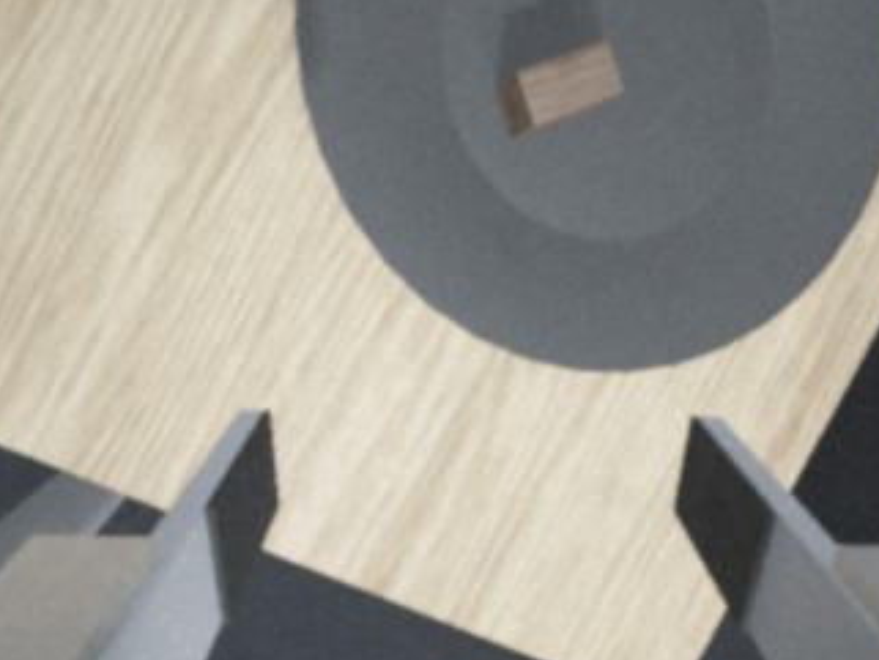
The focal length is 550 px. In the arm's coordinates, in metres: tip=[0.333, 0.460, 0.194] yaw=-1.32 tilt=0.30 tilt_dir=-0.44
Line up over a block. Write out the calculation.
Block: at (559, 89)
Going straight down, the gripper lands at: (401, 341)
Error right in the image ~ 0.054 m
Error up in the image ~ 0.099 m
Image right, in the arm's axes = (cos(yaw), sin(yaw)) = (cos(-1.32), sin(-1.32)) = (0.248, -0.969)
Image up, in the arm's axes = (-sin(yaw), cos(yaw)) = (0.969, 0.248)
Move = error right * image right + error up * image up = 0.054 * (0.248, -0.969) + 0.099 * (0.969, 0.248) = (0.109, -0.028) m
New position = tip + move = (0.333, 0.460) + (0.109, -0.028) = (0.442, 0.432) m
Length of the move = sqrt(0.109**2 + (-0.028)**2) = 0.113 m
Already lined up (within 0.02 m)? 0.113 >= 0.02, so no
